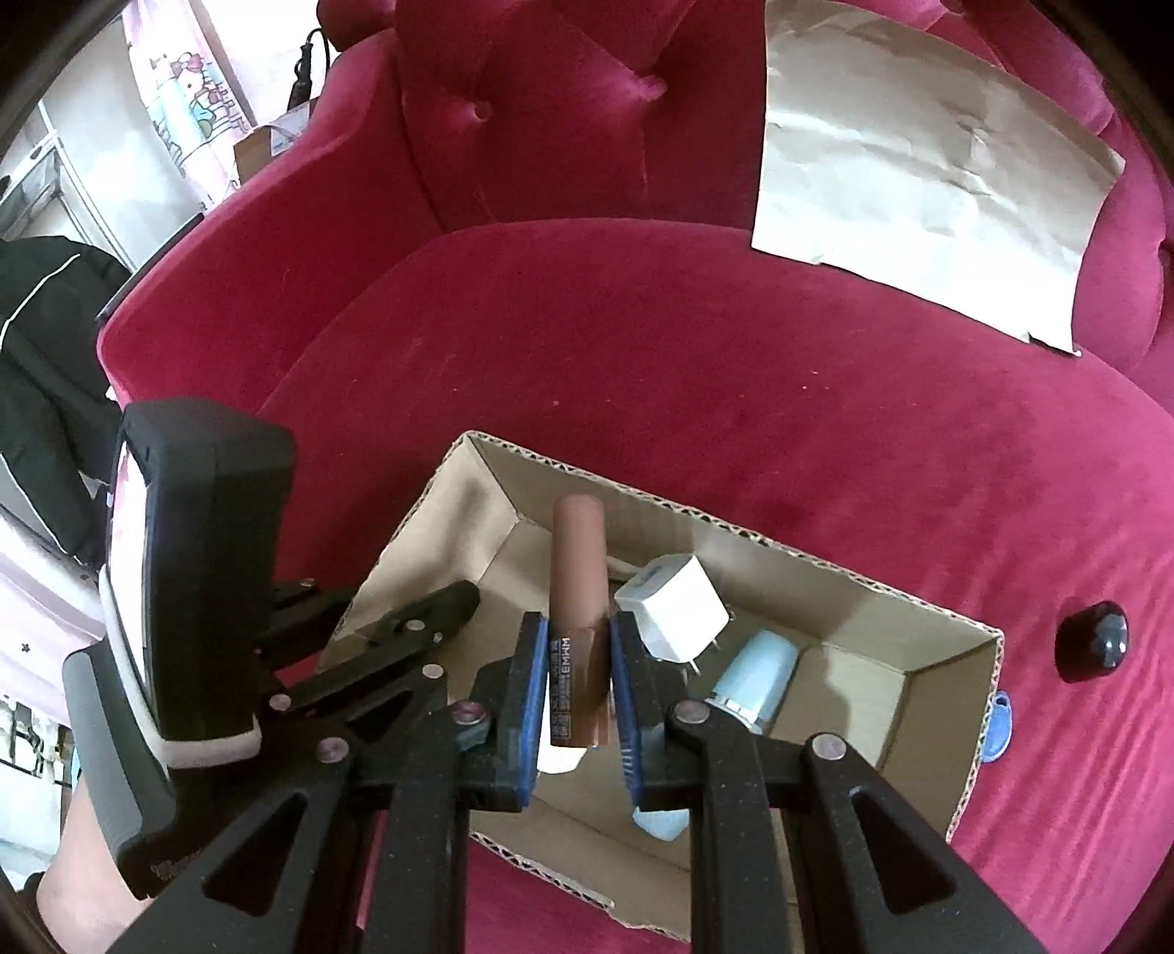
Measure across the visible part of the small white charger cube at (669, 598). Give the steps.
Actual span ~ 3.8 cm
Opposite edges: (646, 565), (704, 649)
Span in the image = sqrt((704 - 646)**2 + (649 - 565)**2) = 102 px
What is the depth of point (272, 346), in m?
0.346
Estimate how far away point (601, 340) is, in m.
0.274
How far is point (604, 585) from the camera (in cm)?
12.5
